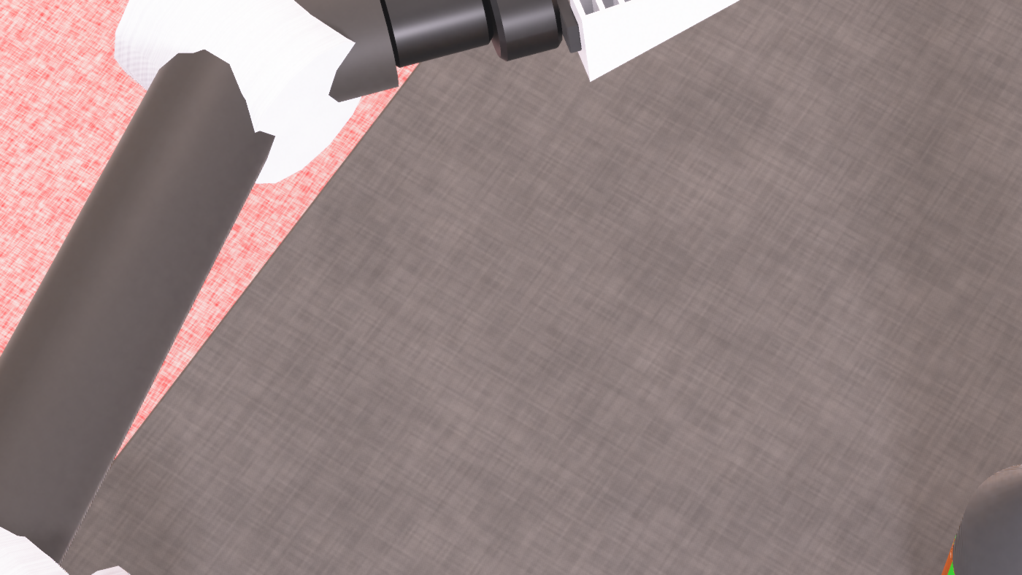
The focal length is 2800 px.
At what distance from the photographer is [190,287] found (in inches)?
50.52

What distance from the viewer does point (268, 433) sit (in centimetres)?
160.1

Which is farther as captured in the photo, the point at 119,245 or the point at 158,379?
the point at 158,379

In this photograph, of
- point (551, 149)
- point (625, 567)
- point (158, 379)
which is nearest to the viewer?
point (625, 567)

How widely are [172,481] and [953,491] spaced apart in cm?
44.1

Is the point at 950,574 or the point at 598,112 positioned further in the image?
the point at 598,112

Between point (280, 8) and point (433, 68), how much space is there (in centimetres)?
38.0

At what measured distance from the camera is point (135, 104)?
256.7 centimetres

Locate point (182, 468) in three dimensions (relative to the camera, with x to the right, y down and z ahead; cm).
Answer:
(-18.6, 10.3, 159.1)

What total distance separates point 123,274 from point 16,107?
1.350 m

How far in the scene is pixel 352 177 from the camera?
5.508 feet

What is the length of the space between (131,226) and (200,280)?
0.044m

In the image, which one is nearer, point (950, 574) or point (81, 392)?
point (81, 392)

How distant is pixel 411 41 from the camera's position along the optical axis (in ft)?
4.463

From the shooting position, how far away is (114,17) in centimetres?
261.1

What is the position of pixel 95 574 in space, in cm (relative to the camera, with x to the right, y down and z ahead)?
(-21.0, 14.5, 141.3)

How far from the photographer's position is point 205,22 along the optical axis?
1.334 meters

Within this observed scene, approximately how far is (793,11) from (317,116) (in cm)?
46.5

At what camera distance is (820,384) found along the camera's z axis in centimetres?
161.5

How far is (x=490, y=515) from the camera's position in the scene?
157.7cm

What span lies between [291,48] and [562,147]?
0.389 m

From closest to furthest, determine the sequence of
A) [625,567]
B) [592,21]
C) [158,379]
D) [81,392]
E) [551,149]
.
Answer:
[81,392] → [592,21] → [625,567] → [551,149] → [158,379]

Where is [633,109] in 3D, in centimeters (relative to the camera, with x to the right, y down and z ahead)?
(7.4, -10.8, 170.1)
